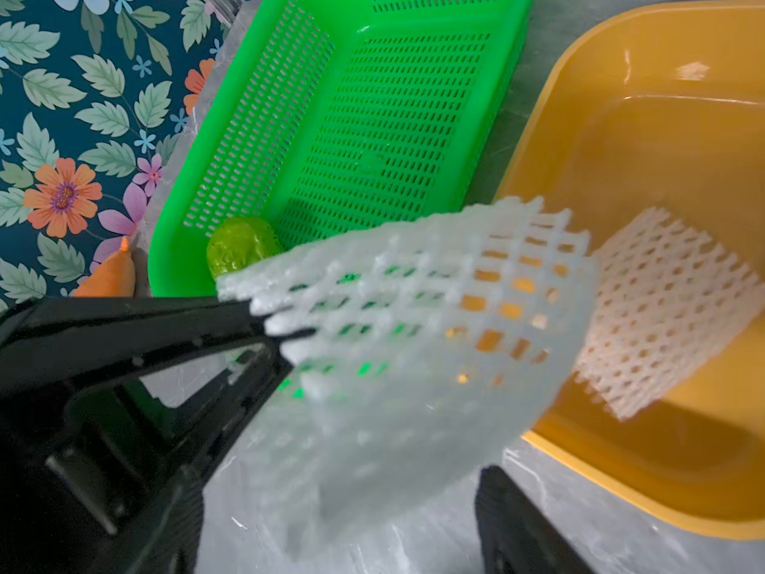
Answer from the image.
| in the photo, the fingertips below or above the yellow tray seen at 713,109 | below |
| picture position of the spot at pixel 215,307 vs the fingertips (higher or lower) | higher |
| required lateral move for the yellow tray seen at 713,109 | right |
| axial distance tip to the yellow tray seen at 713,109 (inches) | 8.3 |
